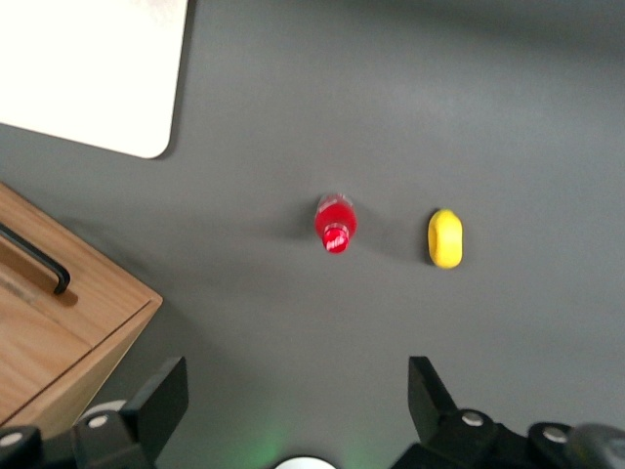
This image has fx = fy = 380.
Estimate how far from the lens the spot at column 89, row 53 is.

20.3 inches.

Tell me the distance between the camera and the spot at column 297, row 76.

20.4 inches.

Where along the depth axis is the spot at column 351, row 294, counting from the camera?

23.5 inches.

